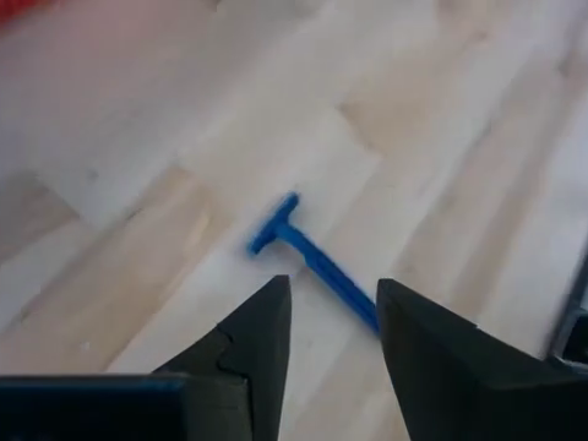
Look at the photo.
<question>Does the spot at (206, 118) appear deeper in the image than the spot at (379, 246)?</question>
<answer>No.</answer>
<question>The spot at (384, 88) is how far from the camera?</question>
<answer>26.6 cm.</answer>
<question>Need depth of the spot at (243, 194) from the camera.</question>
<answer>21.3 cm.</answer>
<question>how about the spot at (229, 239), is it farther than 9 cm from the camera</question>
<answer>Yes.</answer>
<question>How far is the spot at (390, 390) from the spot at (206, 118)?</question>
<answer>18.7 cm.</answer>
